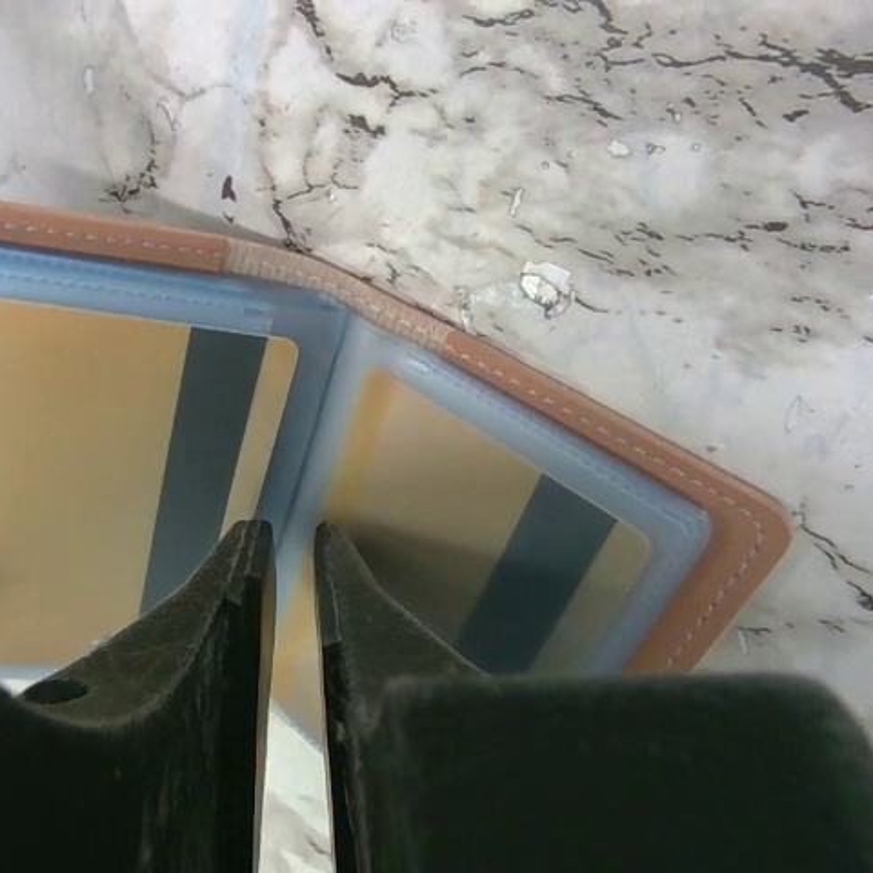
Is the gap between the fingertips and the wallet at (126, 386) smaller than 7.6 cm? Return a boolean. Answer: True
